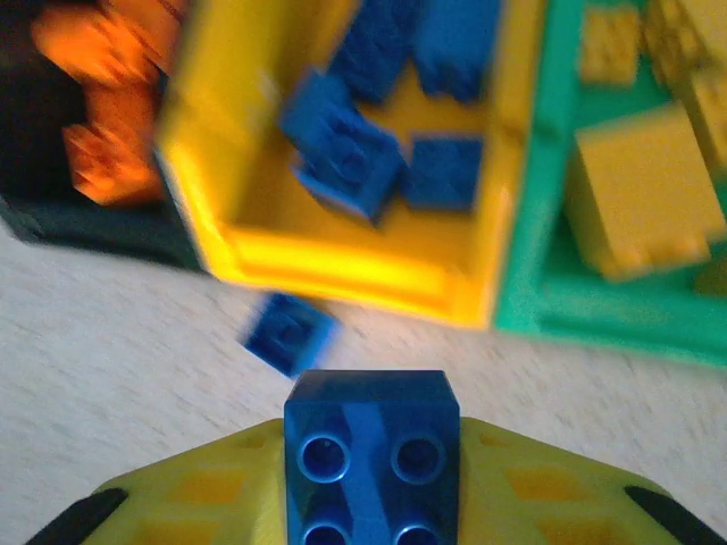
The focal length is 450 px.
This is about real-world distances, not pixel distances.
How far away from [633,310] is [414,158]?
103 millimetres

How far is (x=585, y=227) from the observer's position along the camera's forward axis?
0.148 meters

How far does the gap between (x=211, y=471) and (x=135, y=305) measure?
0.202 metres

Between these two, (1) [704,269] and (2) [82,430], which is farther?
(2) [82,430]

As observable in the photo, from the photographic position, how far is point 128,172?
0.669ft

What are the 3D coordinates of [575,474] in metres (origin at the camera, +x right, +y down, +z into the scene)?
(0.032, 0.030, 0.067)

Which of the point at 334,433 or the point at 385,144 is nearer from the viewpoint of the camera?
the point at 334,433

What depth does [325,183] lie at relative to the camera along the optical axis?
174 mm

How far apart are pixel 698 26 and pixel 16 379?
372 millimetres

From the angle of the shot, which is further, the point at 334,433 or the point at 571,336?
the point at 571,336

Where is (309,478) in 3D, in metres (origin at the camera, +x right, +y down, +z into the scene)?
(-0.010, 0.035, 0.076)

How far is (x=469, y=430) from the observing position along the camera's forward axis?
3.22 inches

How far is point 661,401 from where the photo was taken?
0.180 m

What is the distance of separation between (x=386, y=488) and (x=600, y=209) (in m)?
0.104

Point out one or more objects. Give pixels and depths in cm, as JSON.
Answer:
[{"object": "blue brick", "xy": [370, 437], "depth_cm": 7.8}, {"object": "black bin", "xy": [68, 221], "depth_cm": 21.3}, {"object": "green bin", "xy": [534, 227], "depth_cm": 13.4}]

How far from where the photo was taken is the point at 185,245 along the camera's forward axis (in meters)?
0.191

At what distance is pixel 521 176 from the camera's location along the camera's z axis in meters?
0.128

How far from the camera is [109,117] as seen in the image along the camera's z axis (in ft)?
0.778
